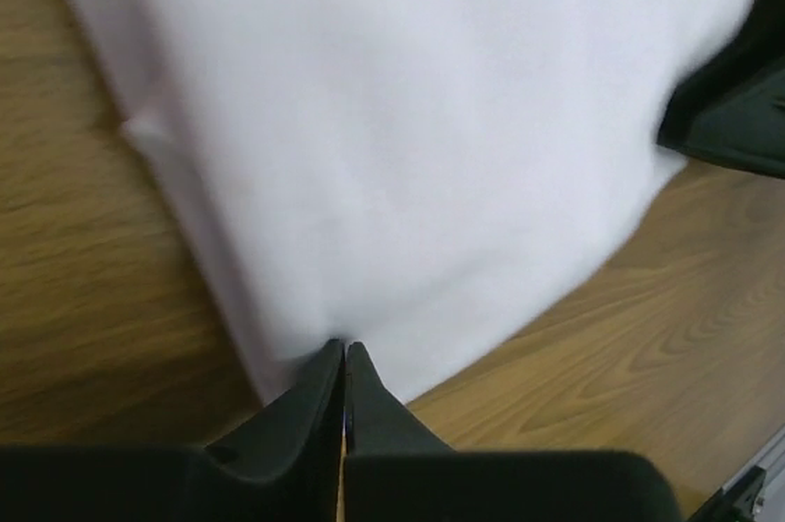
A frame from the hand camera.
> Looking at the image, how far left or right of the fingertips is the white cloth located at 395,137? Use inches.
right 0.6 in
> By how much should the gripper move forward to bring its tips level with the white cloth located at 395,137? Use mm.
44 mm
